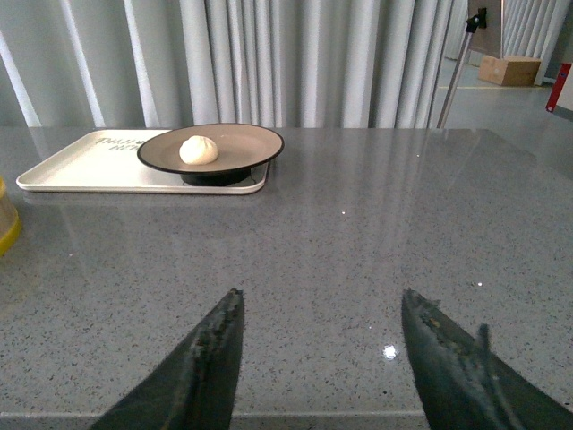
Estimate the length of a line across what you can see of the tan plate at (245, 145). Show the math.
True size ~ 22.0 cm
Edge pixels: (137, 154), (282, 144)
Size in pixels = sqrt((282 - 137)**2 + (154 - 144)**2) = 145 px
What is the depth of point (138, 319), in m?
0.308
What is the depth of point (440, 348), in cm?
7.6
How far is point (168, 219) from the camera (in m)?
0.456
